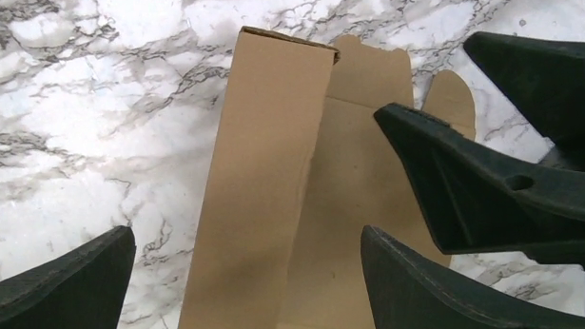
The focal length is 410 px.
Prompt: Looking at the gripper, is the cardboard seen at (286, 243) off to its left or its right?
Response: Right.

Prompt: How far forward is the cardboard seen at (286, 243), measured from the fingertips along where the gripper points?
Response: 0.028 metres.

